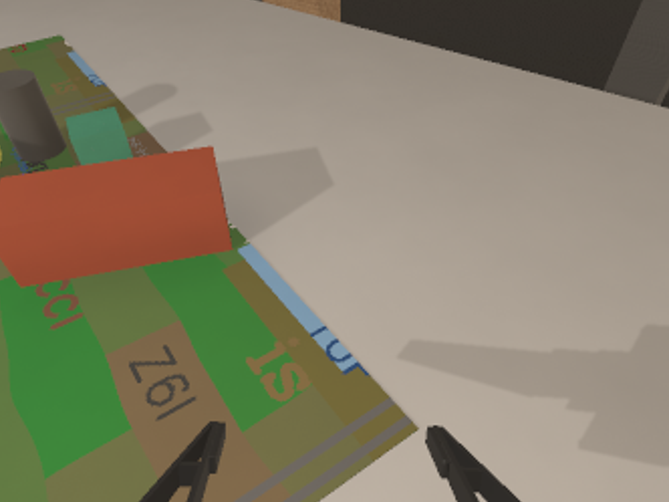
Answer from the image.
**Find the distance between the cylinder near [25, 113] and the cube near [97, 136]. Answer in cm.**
Approx. 6.2 cm

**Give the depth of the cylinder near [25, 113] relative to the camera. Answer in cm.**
Approx. 30.7 cm

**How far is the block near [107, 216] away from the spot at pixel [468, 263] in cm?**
Approx. 18.8 cm

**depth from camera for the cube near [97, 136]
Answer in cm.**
Approx. 29.2 cm

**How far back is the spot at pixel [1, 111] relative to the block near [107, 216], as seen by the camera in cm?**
Approx. 7.8 cm

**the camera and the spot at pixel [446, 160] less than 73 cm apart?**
Yes

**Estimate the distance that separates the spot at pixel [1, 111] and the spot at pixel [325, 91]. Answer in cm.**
Approx. 24.2 cm

